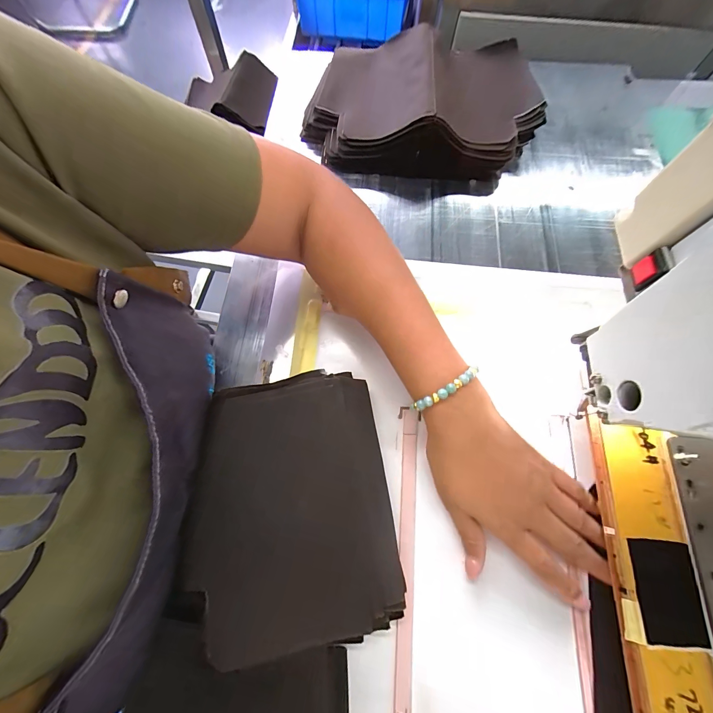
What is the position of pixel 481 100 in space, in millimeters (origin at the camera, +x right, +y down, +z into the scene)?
(159, -325, 404)

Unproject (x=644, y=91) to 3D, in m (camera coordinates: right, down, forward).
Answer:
(0.431, -0.397, 0.477)

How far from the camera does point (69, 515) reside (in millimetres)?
162

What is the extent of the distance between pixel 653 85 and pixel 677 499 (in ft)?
1.96

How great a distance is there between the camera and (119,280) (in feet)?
0.61

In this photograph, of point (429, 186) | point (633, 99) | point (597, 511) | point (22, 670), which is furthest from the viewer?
point (633, 99)

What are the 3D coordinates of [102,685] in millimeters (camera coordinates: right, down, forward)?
(-134, 173, 167)

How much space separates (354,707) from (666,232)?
0.37m

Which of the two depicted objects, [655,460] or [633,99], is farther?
[633,99]

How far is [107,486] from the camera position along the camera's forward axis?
0.17 m

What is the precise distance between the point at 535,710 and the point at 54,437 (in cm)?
35.7

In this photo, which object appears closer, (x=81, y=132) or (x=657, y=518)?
(x=81, y=132)

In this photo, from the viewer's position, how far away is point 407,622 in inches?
9.62

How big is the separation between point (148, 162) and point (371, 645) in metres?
0.36

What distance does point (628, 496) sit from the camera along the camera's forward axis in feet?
0.82

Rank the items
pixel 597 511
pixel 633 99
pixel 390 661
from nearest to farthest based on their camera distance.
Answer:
pixel 390 661, pixel 597 511, pixel 633 99

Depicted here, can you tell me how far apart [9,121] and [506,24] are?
0.94 metres

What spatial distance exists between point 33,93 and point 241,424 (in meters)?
0.21

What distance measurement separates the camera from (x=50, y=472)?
0.15 m

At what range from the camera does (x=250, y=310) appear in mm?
338

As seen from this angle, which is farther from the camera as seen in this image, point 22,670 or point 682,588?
point 682,588

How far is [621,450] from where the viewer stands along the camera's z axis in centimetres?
26.0

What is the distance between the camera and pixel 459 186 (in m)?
0.40
